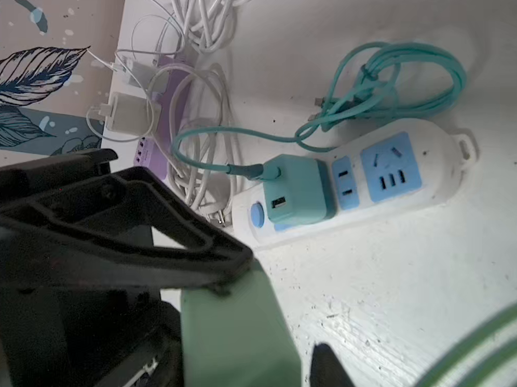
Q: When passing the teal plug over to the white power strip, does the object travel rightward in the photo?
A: Yes
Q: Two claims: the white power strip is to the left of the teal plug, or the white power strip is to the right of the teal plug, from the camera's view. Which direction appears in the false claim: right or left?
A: Left
